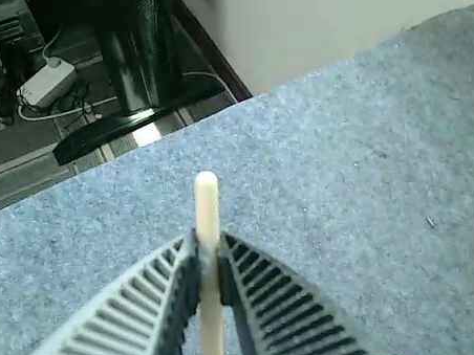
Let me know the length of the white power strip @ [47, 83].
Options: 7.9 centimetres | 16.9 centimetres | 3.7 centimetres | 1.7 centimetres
16.9 centimetres
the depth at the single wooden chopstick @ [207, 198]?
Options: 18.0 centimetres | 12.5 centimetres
12.5 centimetres
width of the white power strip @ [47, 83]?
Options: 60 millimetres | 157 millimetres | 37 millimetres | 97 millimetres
97 millimetres
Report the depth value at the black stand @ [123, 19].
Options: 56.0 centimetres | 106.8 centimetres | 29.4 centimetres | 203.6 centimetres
106.8 centimetres
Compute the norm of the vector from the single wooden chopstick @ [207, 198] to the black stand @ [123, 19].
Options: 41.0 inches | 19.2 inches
41.0 inches
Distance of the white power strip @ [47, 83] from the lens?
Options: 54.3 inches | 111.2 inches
54.3 inches
